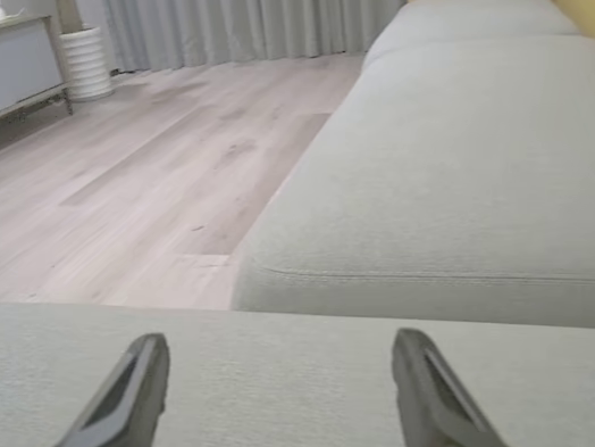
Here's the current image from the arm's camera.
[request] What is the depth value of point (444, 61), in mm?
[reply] 1208 mm.
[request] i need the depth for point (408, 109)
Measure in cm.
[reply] 91.5 cm.
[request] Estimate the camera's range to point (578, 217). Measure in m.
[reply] 0.543 m.
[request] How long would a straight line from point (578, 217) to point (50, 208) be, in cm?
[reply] 164.9 cm.
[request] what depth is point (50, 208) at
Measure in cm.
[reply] 180.1 cm.
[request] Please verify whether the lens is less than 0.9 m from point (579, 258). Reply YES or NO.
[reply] YES.
